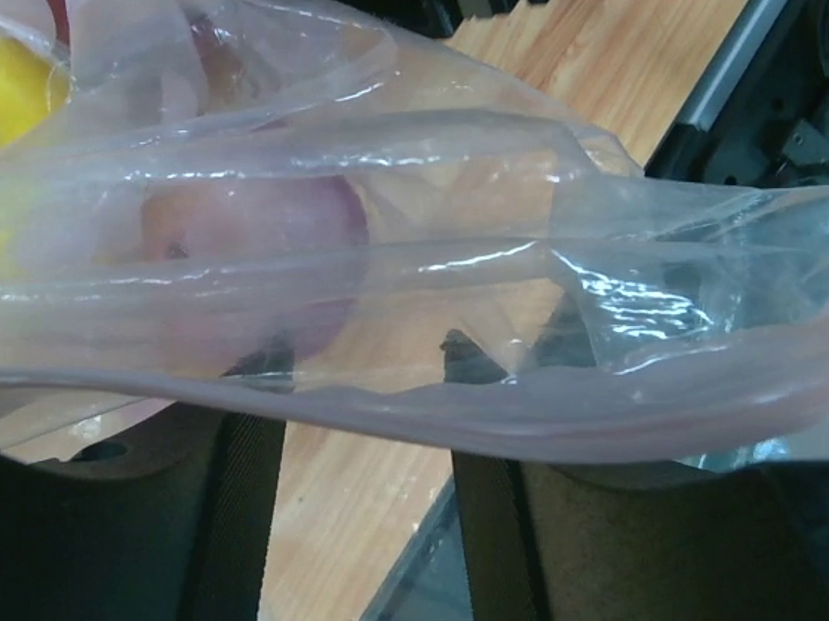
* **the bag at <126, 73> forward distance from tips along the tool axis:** 1.7 inches
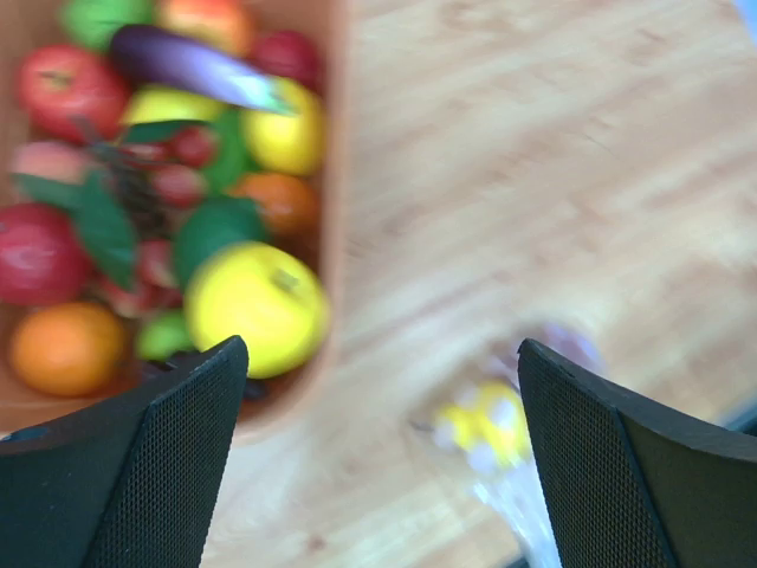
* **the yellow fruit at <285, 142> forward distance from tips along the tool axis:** 10.0 inches
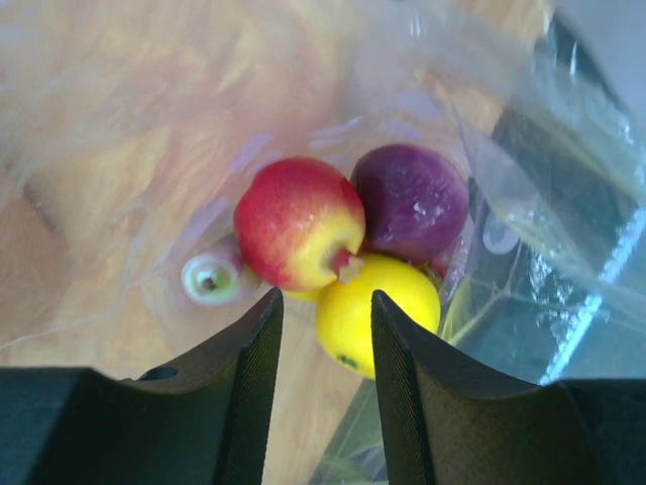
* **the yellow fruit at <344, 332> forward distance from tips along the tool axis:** 1.2 inches
